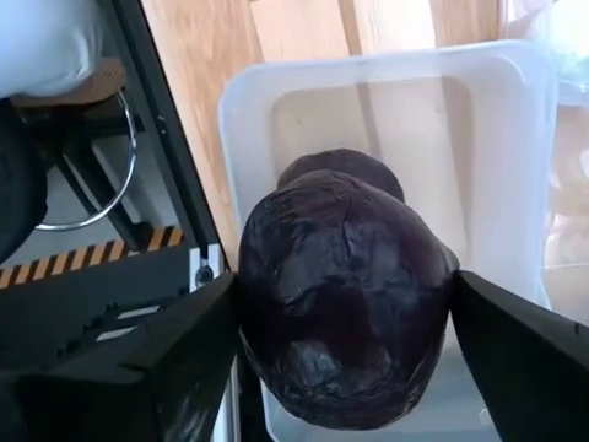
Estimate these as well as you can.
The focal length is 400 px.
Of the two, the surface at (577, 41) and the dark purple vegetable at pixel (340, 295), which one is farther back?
the surface at (577, 41)
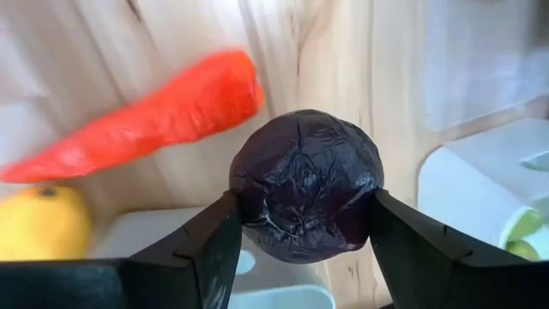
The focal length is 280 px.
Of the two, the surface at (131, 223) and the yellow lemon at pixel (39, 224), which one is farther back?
the surface at (131, 223)
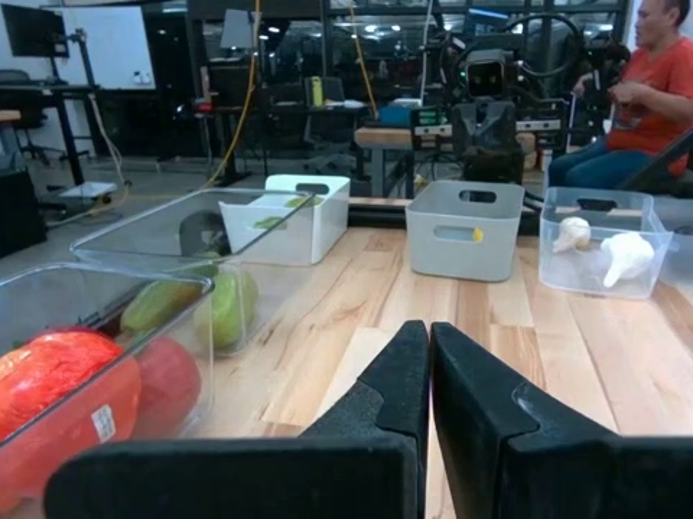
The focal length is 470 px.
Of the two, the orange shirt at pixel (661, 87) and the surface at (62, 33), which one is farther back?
the surface at (62, 33)
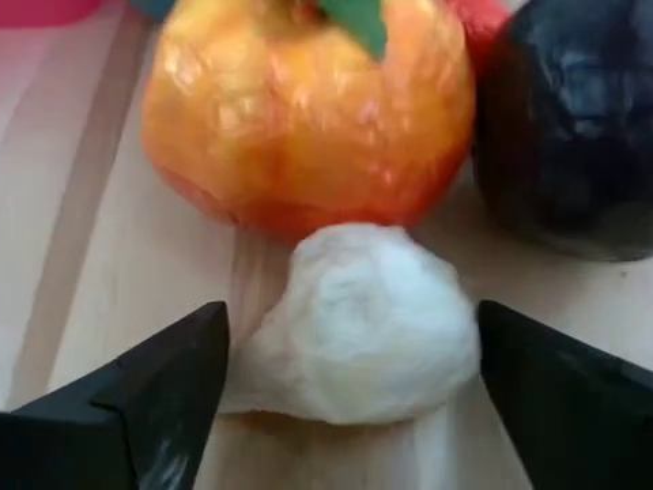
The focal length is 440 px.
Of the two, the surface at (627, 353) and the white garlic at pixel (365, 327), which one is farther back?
the surface at (627, 353)
